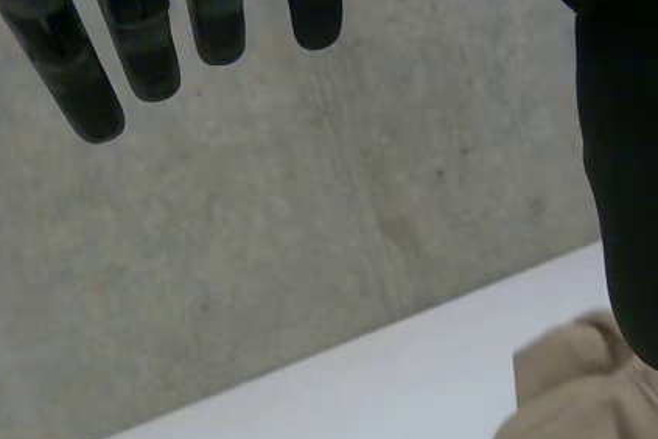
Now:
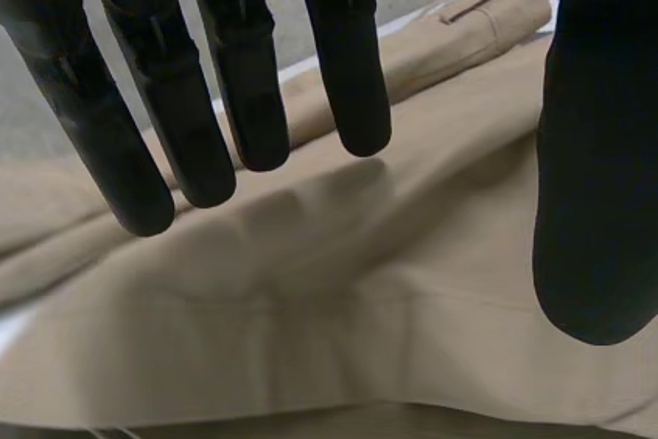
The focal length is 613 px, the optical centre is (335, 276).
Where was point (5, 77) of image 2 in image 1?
[316, 262]
